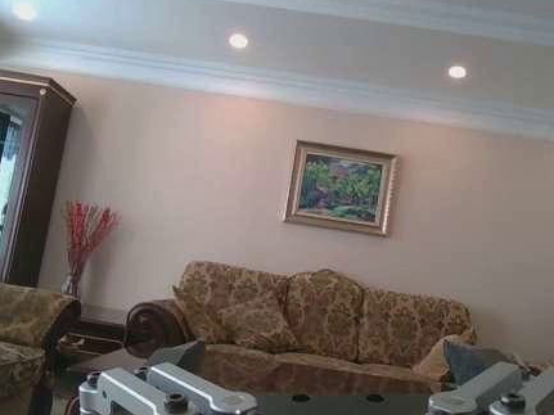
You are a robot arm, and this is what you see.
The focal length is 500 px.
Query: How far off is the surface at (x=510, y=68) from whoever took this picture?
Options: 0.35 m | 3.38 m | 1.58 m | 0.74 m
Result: 3.38 m
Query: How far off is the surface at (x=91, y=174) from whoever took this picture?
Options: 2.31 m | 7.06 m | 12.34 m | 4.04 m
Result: 4.04 m
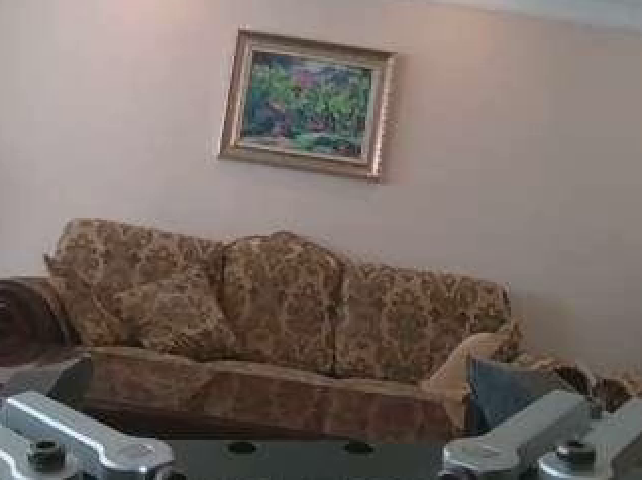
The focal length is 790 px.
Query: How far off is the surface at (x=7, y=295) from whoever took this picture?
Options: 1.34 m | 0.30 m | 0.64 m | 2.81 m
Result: 2.81 m
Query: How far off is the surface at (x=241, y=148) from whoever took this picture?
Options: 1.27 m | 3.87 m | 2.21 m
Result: 3.87 m
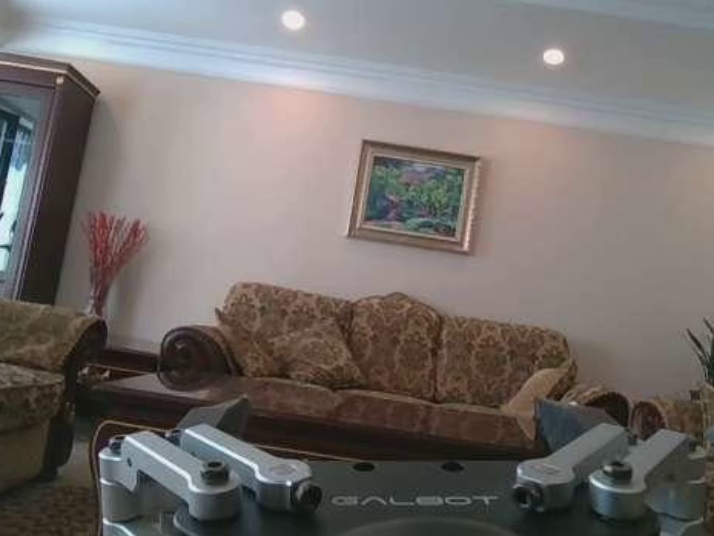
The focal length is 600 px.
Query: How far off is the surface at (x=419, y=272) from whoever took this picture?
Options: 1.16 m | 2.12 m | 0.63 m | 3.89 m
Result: 3.89 m
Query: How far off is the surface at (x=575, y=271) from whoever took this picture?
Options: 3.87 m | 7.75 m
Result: 3.87 m
